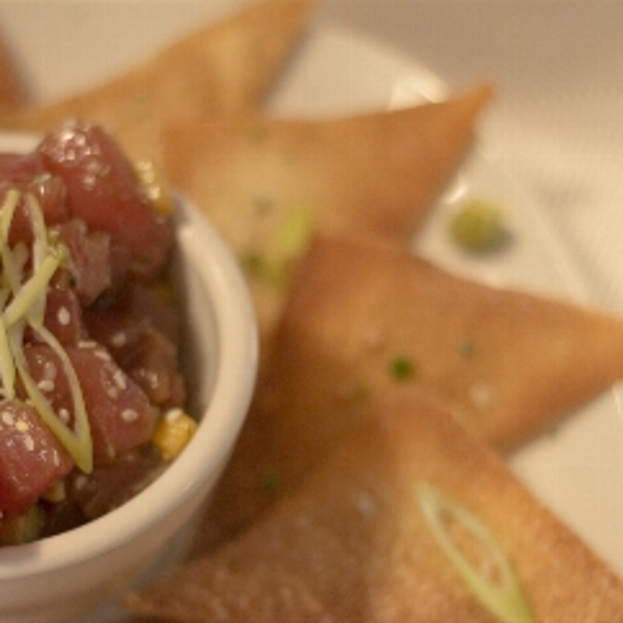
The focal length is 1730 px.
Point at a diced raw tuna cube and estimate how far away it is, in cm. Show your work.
Location: (109, 196)
Edges: (60, 130), (160, 269)
Apparent size = √((160 − 60)² + (269 − 130)²) = 171 px
True size ≈ 2.4 cm
Distance from the camera = focal length × true size / apparent size = 1730 × 2.4 / 171 = 24.3 cm
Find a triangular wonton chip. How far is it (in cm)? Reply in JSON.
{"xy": [397, 554], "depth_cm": 27.1}
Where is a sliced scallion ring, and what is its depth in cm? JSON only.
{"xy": [490, 557], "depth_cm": 26.9}
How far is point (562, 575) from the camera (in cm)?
26.4
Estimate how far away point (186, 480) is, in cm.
23.7
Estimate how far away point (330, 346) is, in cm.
28.6
